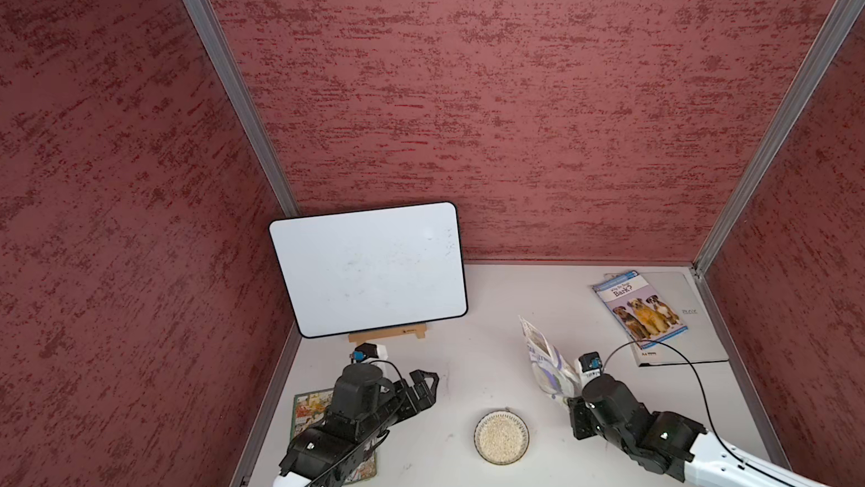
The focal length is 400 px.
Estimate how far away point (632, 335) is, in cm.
104.0
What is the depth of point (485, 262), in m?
1.276
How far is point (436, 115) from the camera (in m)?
0.915
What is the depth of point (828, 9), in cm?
76.8
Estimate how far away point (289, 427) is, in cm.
90.3
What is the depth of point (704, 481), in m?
0.529
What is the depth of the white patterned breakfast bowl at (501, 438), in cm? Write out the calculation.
Actual span ≈ 11.7 cm
Edge pixels: (477, 452), (525, 424)
Span in the image = √((525 − 477)² + (452 − 424)²) = 56 px
Depth = focal length × actual span ÷ span in the image = 400 × 11.7 ÷ 56 = 83.6 cm
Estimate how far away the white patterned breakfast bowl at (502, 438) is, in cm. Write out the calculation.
Actual span ≈ 11.4 cm
Edge pixels: (487, 414), (516, 462)
Span in the image = √((516 − 487)² + (462 − 414)²) = 56 px
Depth = focal length × actual span ÷ span in the image = 400 × 11.4 ÷ 56 = 81.4 cm
